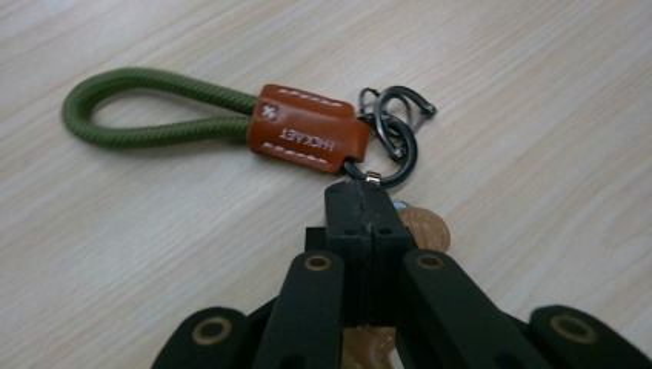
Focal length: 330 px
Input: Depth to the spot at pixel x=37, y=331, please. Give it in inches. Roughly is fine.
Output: 4 inches
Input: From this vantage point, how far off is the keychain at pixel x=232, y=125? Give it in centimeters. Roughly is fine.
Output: 11 centimeters
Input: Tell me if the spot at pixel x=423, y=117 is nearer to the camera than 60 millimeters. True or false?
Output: false
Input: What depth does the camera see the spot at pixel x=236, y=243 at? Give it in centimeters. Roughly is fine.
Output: 11 centimeters
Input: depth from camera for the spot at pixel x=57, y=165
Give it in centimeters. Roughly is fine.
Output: 12 centimeters
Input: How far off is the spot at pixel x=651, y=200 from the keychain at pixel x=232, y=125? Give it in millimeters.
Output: 157 millimeters
